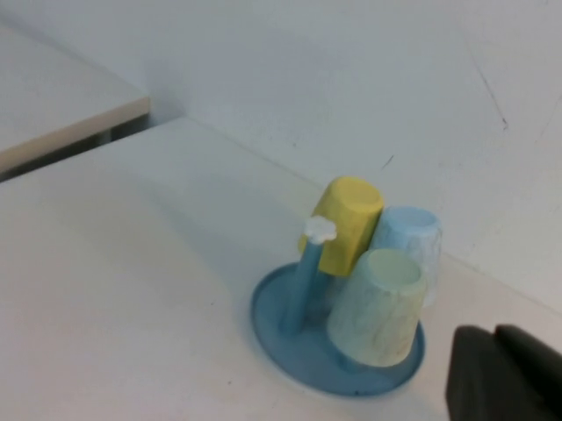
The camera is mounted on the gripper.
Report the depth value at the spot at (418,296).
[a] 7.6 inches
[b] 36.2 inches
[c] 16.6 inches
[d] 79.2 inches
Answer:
c
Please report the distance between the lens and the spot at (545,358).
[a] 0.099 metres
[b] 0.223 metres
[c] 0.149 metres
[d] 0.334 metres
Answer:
a
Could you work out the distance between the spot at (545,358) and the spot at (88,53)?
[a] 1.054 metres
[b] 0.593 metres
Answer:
a
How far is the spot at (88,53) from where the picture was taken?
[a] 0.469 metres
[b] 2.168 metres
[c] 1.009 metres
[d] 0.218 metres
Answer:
c
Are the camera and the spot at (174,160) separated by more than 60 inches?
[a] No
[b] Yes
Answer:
a
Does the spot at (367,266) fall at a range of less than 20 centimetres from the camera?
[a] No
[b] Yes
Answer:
a
